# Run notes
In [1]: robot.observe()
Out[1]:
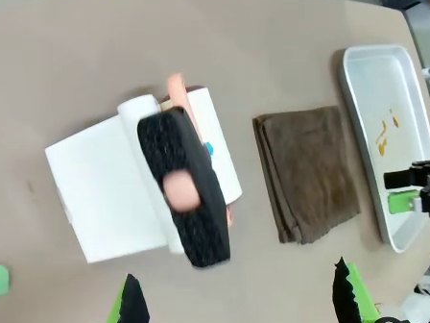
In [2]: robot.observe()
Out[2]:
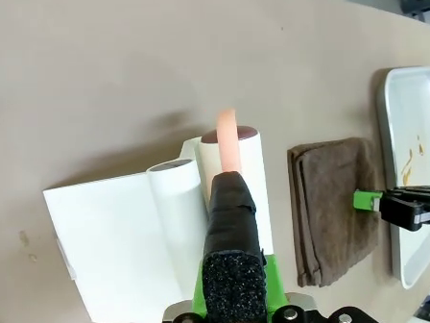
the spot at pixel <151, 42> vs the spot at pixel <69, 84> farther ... the spot at pixel <151, 42>
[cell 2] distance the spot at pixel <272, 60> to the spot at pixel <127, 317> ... 27.0 cm
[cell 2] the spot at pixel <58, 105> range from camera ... 21.8 cm
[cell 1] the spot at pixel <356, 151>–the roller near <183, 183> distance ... 44.4 cm
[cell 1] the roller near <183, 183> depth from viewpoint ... 16.5 cm
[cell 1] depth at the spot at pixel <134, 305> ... 12.3 cm
